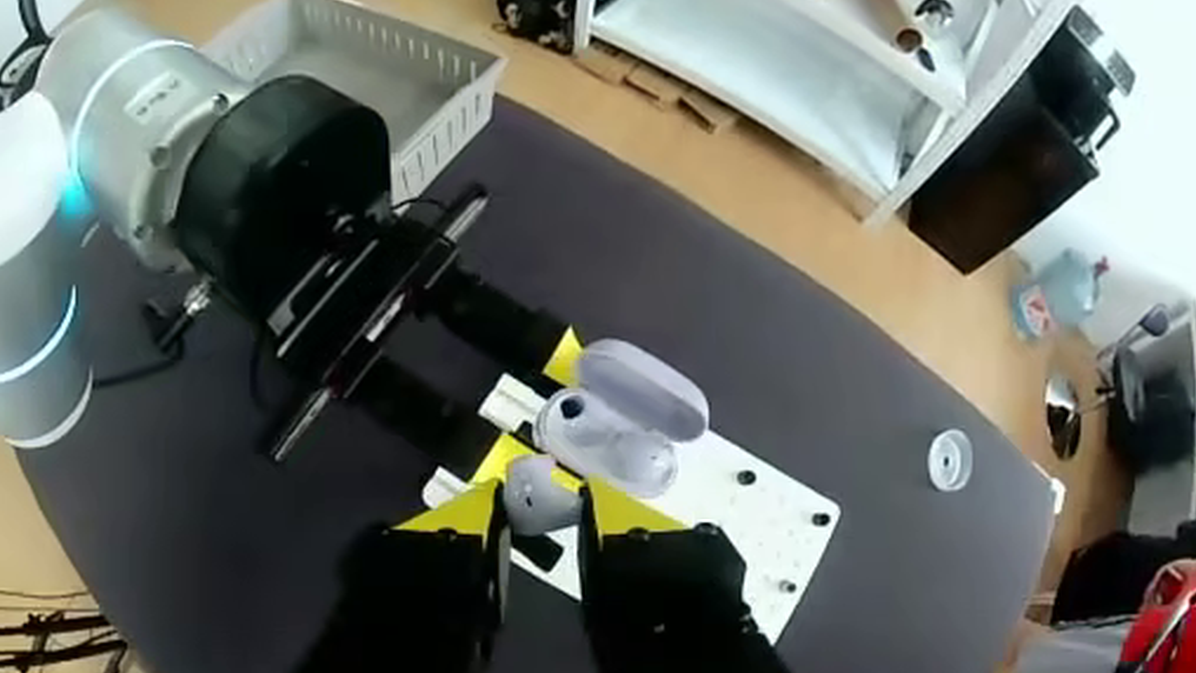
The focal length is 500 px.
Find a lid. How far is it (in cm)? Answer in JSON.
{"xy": [618, 370], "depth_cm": 15.5}
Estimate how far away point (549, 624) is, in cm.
30.2
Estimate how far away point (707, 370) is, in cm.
38.4
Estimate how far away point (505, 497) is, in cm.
10.8
